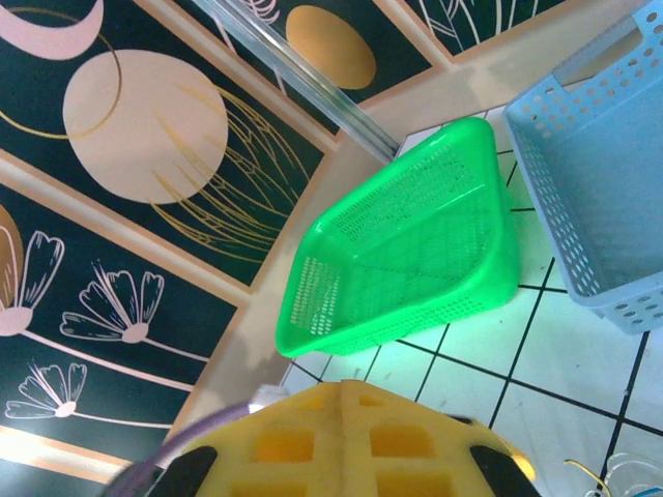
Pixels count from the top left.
How much farther away does the spot at x=206, y=209 sit than the spot at x=313, y=468?
Roughly 66.6 cm
Between the spot at x=517, y=45 and the spot at x=513, y=158, what's the distance?
Roughly 14.6 cm
How far from the camera would you say the spot at x=517, y=45 is?
Roughly 52.8 cm
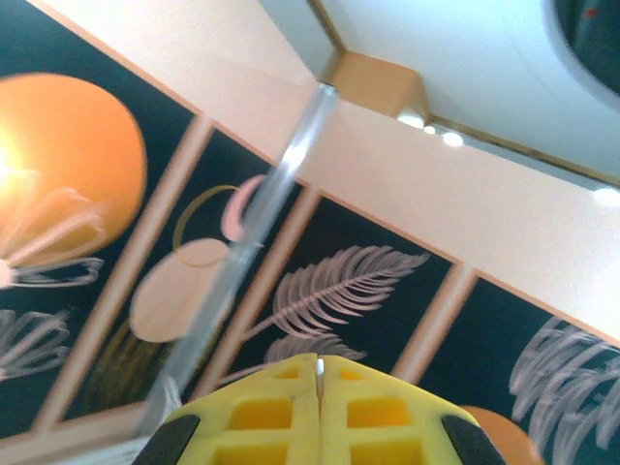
How much farther away does the spot at x=48, y=365 sit than the spot at x=387, y=409?
Roughly 54.5 cm
Between the spot at x=390, y=197 and the spot at x=87, y=298, what's the distance?
Roughly 57.1 cm
How far from the camera would you say the spot at x=199, y=384 is?
Roughly 87.8 cm
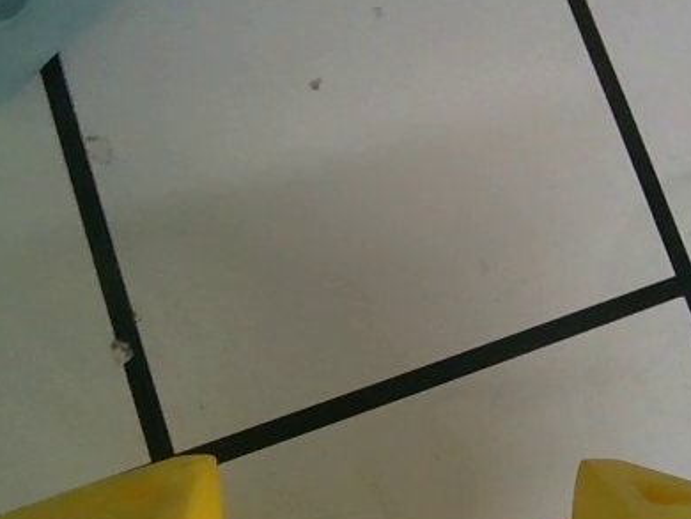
Between the spot at x=419, y=186 and the spot at x=123, y=46, what's the distance?
Roughly 5.9 cm
How far from the camera would you say the spot at x=486, y=518 is?
Roughly 12.0 cm
